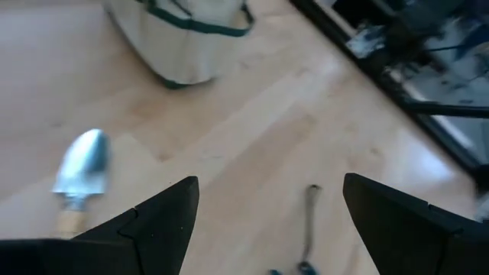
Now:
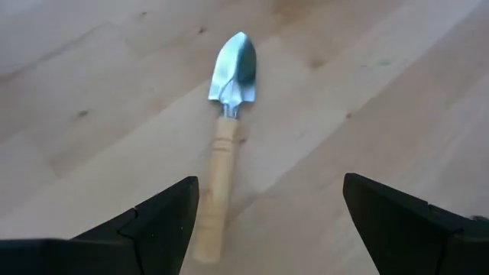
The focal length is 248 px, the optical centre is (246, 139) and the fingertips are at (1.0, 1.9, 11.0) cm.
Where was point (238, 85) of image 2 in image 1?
[86, 179]
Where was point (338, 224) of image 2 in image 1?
out of view
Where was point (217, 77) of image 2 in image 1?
[64, 171]
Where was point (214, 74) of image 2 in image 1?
[62, 168]
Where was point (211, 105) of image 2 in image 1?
[55, 197]
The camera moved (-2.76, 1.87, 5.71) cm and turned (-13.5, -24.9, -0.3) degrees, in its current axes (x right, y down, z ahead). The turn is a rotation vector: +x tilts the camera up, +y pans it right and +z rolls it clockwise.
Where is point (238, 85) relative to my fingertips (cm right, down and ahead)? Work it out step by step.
Same point in image 1: (86, 179)
Lens distortion: small
Corrected for the turn = (86, 179) rotated by (13.5, 24.9, 0.3) degrees = (212, 117)
Disparity in y = 117 − 85 = 32 px
Pixels from centre = 117 − 139 = -22 px
Depth = (focal length × move down − pixels from centre × move ahead) / disparity = (248 × 1.87 − (-22) × 5.71) / 32 = (463.76 − (-125.62)) / 32 = 589.38 / 32 = 18.4 cm
Right of the camera = (x − centre x) × depth / focal length = (238 − 246) × 18.4 / 248 = -0.6 cm
Down from the camera = (y − centre y) × depth / focal length = (85 − 139) × 18.4 / 248 = -4.0 cm
From the fingertips = (right, down, depth) − fingertips = (-0.6, -4.0, 18.4) − (1.0, 1.9, 11.0) = (-1.6, -5.9, 7.4) cm
Between the fingers? no
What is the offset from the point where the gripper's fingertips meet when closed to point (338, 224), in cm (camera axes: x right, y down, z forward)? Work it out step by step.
Same point in image 1: out of view, so can't triangulate
Estimated depth ≈ 16.7 cm
Right of the camera = (x − centre x) × depth / focal length = (338 − 246) × 16.7 / 248 = 6.2 cm
Down from the camera = (y − centre y) × depth / focal length = (224 − 139) × 16.7 / 248 = 5.7 cm
From the fingertips = (right, down, depth) − fingertips = (6.2, 5.7, 16.7) − (1.0, 1.9, 11.0) = (5.2, 3.8, 5.7) cm
Between the fingers? no
